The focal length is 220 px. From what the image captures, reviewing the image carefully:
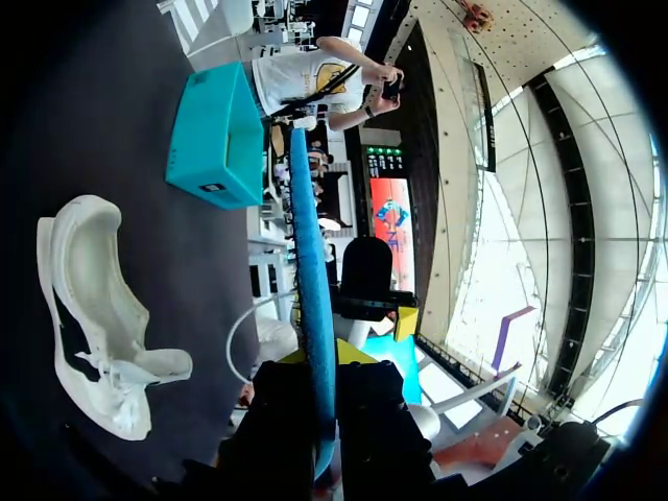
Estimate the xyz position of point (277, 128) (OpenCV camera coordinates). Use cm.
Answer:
(-53.8, -124.2, 186.7)

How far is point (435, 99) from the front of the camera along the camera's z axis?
4.644 m

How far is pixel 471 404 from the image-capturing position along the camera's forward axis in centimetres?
213.6

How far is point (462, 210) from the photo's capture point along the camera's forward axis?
5.333 metres

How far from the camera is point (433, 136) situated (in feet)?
17.895

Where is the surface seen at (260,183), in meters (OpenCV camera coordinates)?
(-0.243, -0.246, 0.696)

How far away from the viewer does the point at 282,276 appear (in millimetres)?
2088

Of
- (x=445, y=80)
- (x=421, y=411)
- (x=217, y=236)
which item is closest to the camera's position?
(x=421, y=411)

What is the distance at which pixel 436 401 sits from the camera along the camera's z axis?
8.559 ft

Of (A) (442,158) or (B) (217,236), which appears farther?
(A) (442,158)

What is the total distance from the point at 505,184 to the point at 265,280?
18.734 ft

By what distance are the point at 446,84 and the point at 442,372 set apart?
7.318 meters

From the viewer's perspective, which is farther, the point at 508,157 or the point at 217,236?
the point at 508,157

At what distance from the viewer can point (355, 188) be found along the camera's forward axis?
730.2 centimetres

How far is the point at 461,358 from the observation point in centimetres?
457.7

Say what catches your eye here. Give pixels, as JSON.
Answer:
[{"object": "shoe", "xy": [94, 313]}, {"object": "insole", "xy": [311, 282]}]

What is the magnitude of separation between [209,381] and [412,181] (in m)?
7.661

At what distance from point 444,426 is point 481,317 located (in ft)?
10.994
